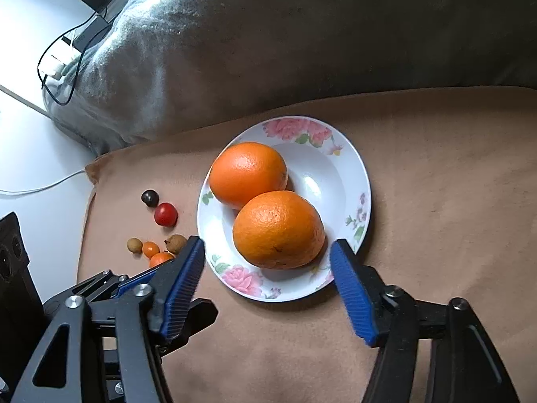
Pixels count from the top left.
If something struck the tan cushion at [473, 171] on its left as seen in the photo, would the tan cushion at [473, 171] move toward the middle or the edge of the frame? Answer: The edge.
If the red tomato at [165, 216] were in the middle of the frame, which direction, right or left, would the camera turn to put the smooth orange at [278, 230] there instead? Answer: Right.
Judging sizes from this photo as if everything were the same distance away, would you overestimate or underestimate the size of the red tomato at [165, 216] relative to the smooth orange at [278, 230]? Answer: Underestimate.
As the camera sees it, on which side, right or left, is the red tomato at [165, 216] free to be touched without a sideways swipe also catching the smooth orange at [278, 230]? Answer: Left.
